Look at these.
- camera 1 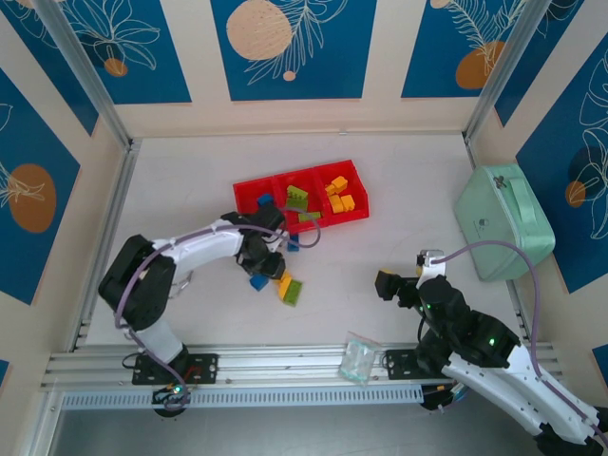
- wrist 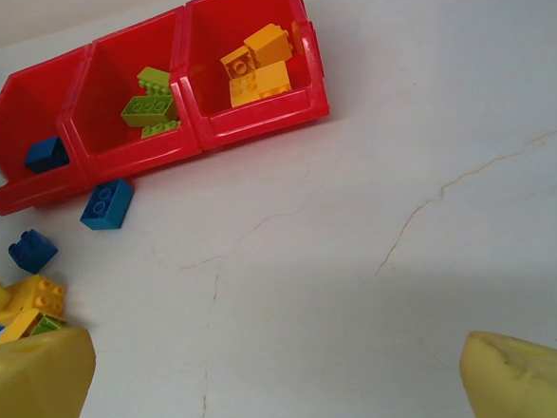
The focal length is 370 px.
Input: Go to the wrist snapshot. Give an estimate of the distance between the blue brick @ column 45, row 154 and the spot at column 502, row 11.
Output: 50.3 cm
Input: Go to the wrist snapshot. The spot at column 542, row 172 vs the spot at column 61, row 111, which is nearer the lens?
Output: the spot at column 542, row 172
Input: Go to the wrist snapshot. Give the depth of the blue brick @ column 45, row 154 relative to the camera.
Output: 41.3 cm
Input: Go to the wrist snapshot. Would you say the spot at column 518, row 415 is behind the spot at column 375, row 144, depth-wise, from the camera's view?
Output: no
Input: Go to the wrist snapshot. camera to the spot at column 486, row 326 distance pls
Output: 22.4 cm
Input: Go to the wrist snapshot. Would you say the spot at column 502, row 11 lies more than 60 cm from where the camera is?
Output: no
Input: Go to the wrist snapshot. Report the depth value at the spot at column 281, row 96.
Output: 32.6 cm
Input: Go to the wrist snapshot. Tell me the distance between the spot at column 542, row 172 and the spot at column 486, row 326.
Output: 12.4 cm
